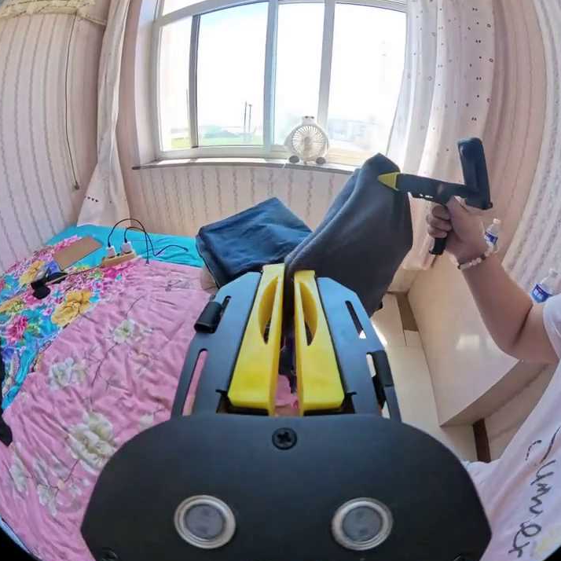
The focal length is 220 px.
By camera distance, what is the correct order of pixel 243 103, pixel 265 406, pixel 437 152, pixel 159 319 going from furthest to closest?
1. pixel 243 103
2. pixel 437 152
3. pixel 159 319
4. pixel 265 406

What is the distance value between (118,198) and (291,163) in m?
1.49

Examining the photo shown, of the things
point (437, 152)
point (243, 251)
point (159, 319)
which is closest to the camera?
point (243, 251)

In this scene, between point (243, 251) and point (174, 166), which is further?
point (174, 166)

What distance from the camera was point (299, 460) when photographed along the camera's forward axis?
0.04m

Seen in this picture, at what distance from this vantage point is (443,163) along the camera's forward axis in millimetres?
873

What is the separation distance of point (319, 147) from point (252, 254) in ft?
3.45

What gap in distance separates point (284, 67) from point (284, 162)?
684mm

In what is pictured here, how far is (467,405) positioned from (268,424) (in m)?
1.25

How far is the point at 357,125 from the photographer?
1.15 m

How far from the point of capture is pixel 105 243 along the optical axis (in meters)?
1.07

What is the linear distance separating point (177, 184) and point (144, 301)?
1.16 meters

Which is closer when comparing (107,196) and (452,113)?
(452,113)

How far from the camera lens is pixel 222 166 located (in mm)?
1362

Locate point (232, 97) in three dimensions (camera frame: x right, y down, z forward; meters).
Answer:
(-0.359, -1.283, 1.216)

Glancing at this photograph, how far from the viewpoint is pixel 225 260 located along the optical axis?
0.48 m

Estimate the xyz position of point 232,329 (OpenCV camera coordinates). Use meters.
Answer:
(-0.019, 0.019, 0.085)

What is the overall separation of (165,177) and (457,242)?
1868mm

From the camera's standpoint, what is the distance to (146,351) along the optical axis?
1.918ft

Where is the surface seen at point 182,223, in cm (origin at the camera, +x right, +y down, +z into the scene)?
(-82.9, -46.8, 172.9)

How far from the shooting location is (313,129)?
3.687 ft

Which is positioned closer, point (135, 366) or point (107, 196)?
point (135, 366)

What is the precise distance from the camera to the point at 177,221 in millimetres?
1727
